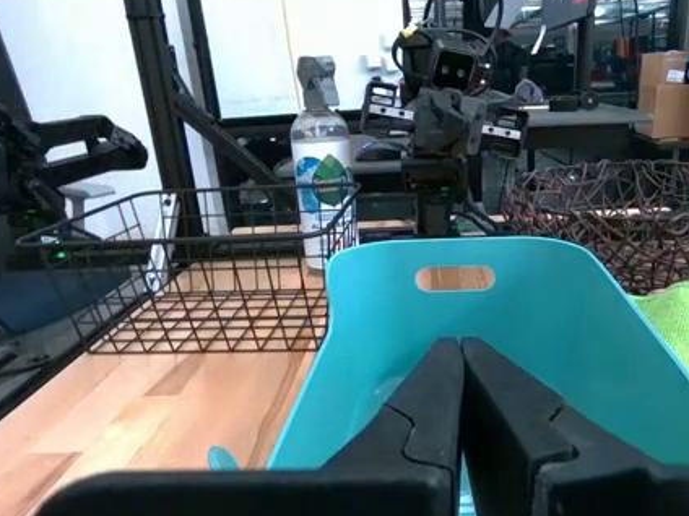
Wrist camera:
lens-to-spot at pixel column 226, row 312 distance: 0.62 m.
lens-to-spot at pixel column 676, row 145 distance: 2.24 m.
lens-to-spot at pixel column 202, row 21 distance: 3.19 m.
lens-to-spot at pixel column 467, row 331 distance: 0.41 m.
